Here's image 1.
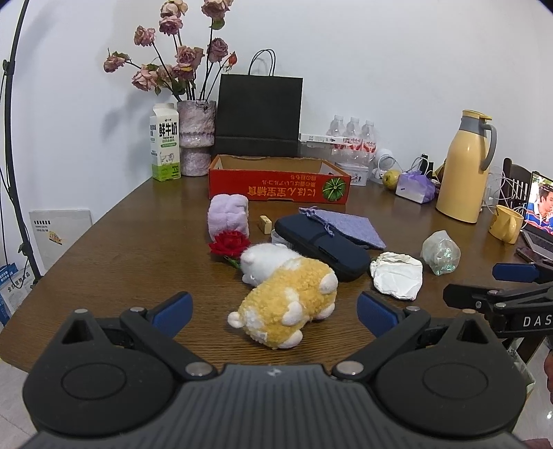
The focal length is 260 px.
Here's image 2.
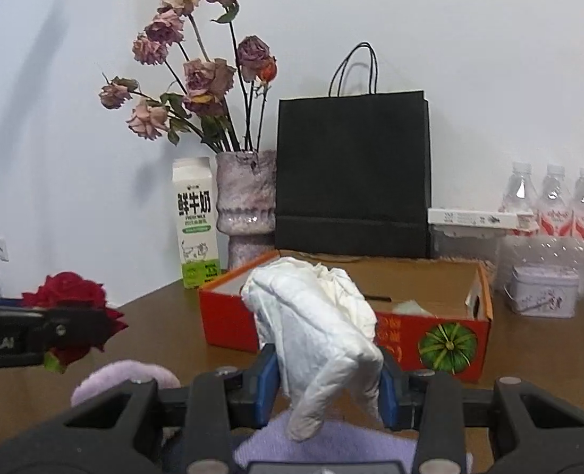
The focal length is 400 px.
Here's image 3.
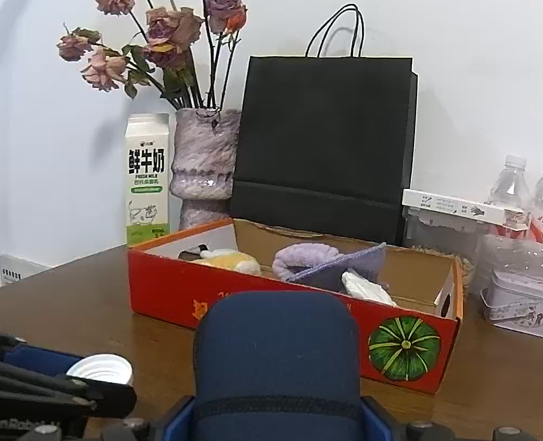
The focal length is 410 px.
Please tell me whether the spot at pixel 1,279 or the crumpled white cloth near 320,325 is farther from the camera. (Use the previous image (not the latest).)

Between the spot at pixel 1,279 and the crumpled white cloth near 320,325, the one lying at greater depth is the spot at pixel 1,279.

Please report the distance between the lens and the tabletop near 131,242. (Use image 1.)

The estimated depth of the tabletop near 131,242 from the camera is 369 mm.

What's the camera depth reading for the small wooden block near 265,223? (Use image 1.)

The small wooden block near 265,223 appears at a camera distance of 420 mm.

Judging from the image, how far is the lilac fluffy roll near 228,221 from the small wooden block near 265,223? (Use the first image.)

The distance of the lilac fluffy roll near 228,221 from the small wooden block near 265,223 is about 82 mm.

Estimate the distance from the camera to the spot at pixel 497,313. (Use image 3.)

The spot at pixel 497,313 lies at roughly 450 mm from the camera.

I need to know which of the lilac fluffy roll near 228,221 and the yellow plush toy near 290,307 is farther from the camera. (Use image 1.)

Seen from the camera, of the lilac fluffy roll near 228,221 and the yellow plush toy near 290,307 the further one is the lilac fluffy roll.

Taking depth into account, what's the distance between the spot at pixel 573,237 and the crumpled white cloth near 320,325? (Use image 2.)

Straight-line distance, the spot at pixel 573,237 to the crumpled white cloth near 320,325: 610 mm.

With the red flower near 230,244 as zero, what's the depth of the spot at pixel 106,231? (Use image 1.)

Seen from the camera, the spot at pixel 106,231 lies further off than the red flower near 230,244 by about 67 mm.

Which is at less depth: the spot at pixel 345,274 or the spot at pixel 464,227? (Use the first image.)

Of the two, the spot at pixel 345,274 and the spot at pixel 464,227, the one nearest the camera is the spot at pixel 345,274.

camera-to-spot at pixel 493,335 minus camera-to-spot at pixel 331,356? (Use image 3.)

The depth gap between the spot at pixel 331,356 and the farther spot at pixel 493,335 is 302 mm.

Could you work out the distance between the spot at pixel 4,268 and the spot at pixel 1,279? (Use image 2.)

Taking depth into account, the spot at pixel 4,268 and the spot at pixel 1,279 are 74 mm apart.

